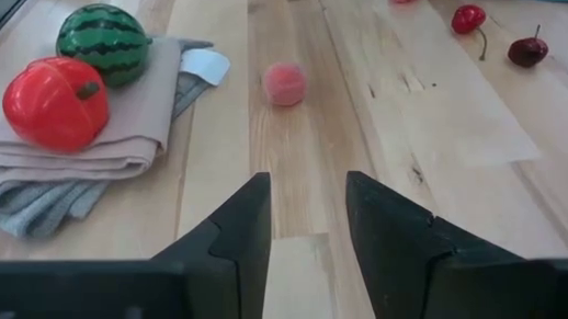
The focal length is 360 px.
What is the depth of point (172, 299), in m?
0.036
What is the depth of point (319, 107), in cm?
26.3
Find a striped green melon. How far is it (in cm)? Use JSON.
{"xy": [102, 38], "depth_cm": 24.0}
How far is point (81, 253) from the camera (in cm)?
21.0
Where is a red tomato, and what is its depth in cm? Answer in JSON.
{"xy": [56, 99], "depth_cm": 20.6}
